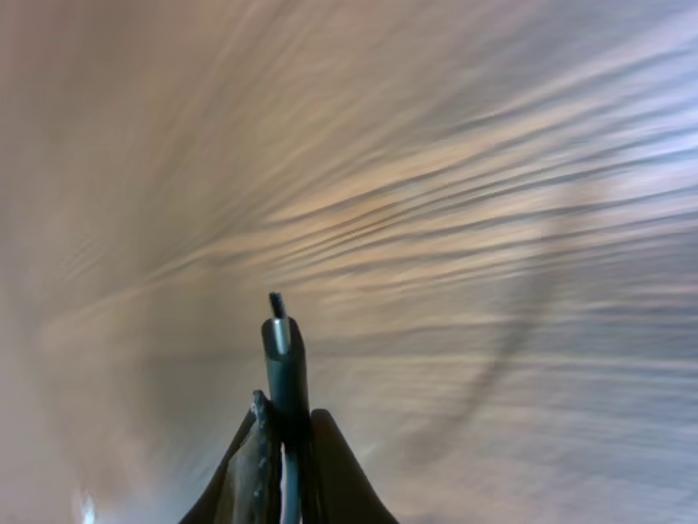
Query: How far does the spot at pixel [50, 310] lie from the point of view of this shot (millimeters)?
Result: 646 mm
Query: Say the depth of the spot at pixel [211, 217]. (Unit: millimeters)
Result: 294 mm
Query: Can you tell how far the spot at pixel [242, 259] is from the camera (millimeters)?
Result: 282 mm
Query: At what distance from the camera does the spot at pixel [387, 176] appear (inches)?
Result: 7.8 in
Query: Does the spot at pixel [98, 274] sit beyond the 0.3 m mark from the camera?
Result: yep
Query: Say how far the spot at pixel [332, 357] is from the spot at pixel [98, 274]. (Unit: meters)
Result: 0.336 m
